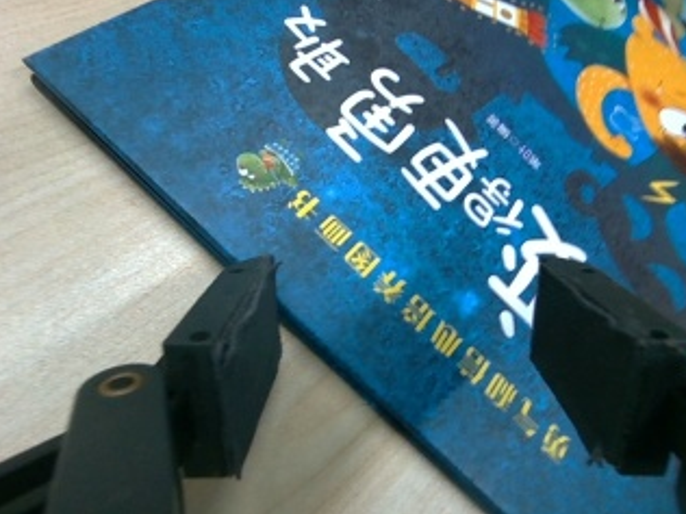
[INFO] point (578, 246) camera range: 0.14 m
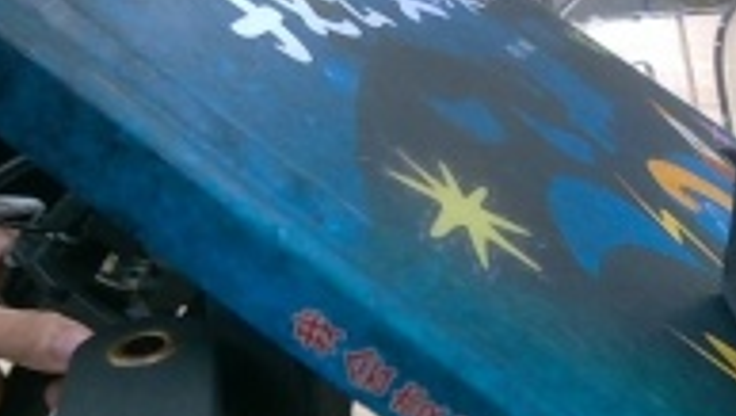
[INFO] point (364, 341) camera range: 0.06 m
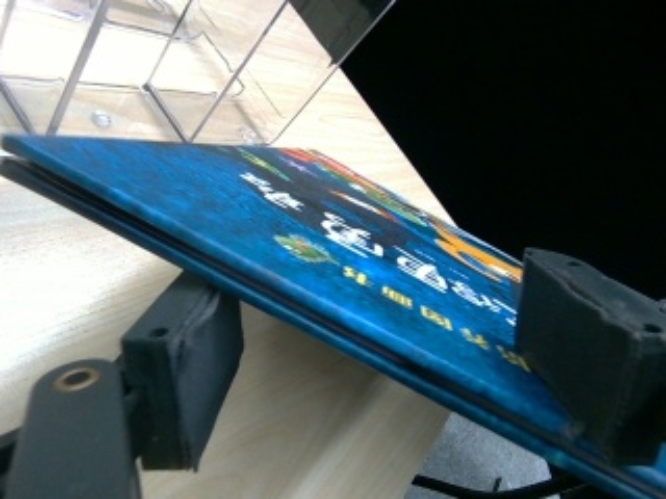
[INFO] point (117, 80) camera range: 0.26 m
